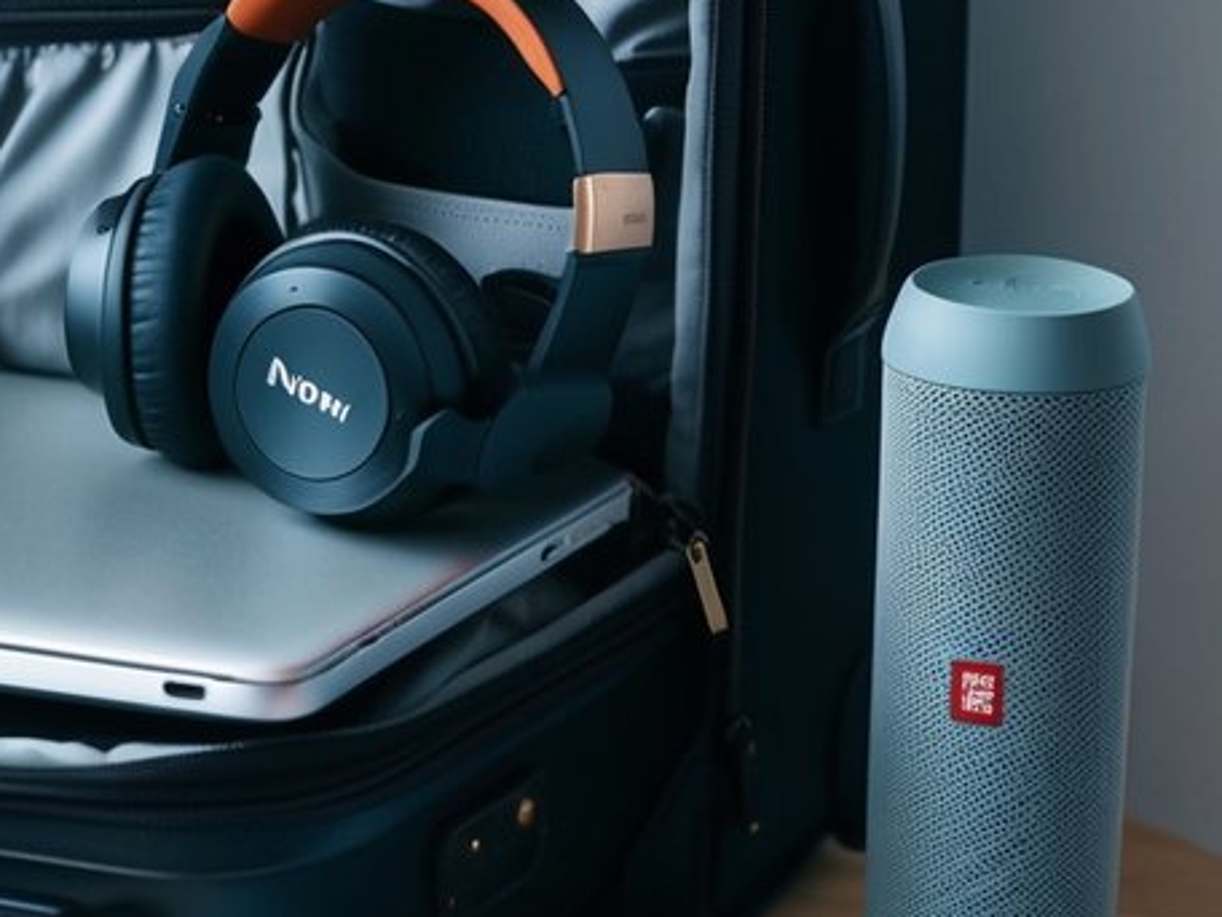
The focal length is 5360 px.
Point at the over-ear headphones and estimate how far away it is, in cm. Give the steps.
Location: (355, 304)
Edges: (151, 449), (601, 38)
Apparent span = √((601 − 151)² + (449 − 38)²) = 609 px
Real span ≈ 15.5 cm
Distance from the camera = focal length × real span / apparent span = 5360 × 15.5 / 609 = 136.4 cm
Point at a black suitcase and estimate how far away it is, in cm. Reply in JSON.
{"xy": [60, 105], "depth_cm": 152.1}
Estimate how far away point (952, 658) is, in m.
1.336
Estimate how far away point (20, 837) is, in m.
1.298
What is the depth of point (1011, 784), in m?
1.339
